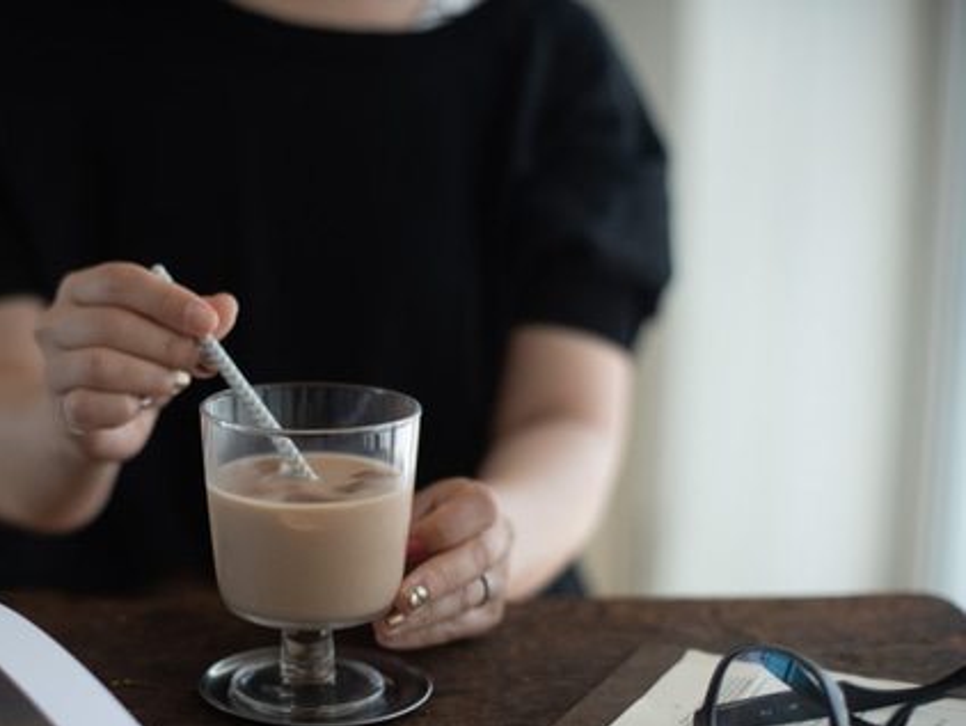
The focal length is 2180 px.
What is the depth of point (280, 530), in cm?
79.9
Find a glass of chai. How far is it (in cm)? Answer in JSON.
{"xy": [310, 548], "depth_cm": 80.0}
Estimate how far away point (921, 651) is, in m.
0.878
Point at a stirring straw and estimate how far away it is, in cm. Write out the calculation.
Position in the image: (248, 395)
Edge pixels: (152, 266), (307, 477)
Apparent size = √((307 − 152)² + (477 − 266)²) = 262 px
Physical size ≈ 9.9 cm
Distance = focal length × physical size / apparent size = 2180 × 9.9 / 262 = 82.4 cm
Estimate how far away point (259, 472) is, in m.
0.803
